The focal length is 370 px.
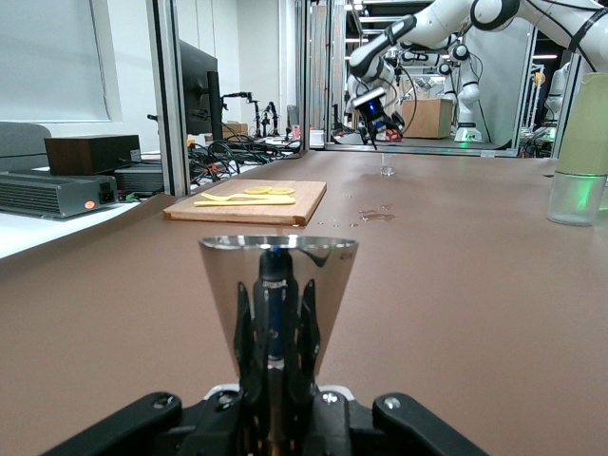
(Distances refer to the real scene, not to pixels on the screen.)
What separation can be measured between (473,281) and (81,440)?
14.93 inches

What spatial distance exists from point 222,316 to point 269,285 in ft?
0.069

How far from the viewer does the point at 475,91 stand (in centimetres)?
272.0

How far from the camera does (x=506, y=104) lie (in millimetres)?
2432

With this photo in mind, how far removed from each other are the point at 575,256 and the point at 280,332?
508 mm

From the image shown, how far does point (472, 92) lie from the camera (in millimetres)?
2722

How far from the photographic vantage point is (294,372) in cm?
10.6

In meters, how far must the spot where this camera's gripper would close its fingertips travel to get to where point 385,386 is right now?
0.101

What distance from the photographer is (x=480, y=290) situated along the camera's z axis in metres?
0.372

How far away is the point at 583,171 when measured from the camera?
0.576 m

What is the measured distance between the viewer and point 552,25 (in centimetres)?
88.0

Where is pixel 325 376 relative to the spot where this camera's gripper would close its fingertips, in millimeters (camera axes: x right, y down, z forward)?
(22, 34, 81)

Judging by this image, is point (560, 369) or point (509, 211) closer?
point (560, 369)

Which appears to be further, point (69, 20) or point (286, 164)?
point (69, 20)

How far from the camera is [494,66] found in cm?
272.2

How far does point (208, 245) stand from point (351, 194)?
2.422 ft

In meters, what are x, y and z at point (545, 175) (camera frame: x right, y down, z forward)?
(0.758, -0.181, 1.159)

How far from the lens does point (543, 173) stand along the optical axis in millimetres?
1185

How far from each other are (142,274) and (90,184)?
1.144ft

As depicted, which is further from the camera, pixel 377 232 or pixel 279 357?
pixel 377 232

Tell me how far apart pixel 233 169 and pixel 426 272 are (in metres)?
0.858

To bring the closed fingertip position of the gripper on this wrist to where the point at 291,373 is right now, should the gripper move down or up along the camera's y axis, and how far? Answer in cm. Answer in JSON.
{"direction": "up", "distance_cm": 2.1}

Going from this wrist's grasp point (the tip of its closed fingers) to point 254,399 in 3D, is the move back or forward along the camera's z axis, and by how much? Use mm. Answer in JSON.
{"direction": "back", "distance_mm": 57}

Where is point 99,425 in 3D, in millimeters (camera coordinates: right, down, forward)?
(-60, 55, 104)

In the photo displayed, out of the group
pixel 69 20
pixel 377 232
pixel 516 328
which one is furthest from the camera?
pixel 69 20

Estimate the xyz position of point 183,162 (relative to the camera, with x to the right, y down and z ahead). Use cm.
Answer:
(-24.4, -13.7, 72.8)

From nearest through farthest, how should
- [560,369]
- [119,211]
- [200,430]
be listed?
[200,430] < [560,369] < [119,211]
